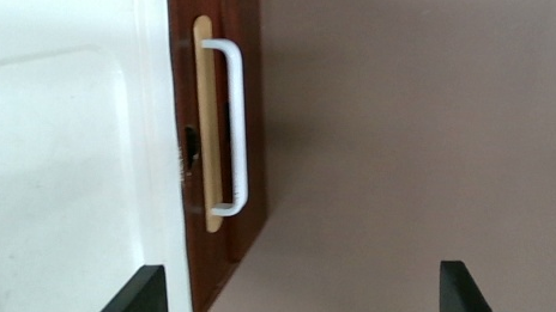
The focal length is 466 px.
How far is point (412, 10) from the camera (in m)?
0.526
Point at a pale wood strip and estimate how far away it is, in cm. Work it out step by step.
Position in the image: (205, 122)
Edges: (201, 15), (215, 231)
Span in pixels = √((215 - 201)² + (231 - 15)²) = 216 px
Actual span ≈ 21.1 cm
Distance = focal length · actual span / span in pixels = 466 · 21.1 / 216 = 45.5 cm
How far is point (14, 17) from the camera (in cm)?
22.4
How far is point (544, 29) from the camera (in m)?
0.505
